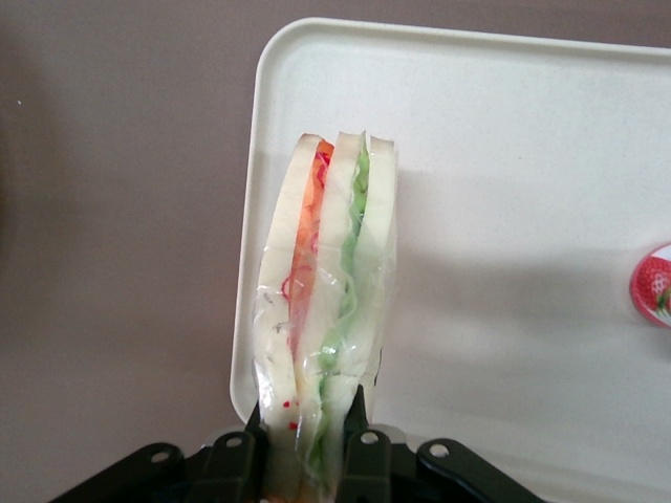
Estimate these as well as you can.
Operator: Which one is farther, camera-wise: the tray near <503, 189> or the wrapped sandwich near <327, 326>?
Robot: The tray.
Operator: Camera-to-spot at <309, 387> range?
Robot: 0.136 m.
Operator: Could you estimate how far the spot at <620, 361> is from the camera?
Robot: 0.238 m.
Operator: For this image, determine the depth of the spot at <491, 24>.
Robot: 0.222 m.
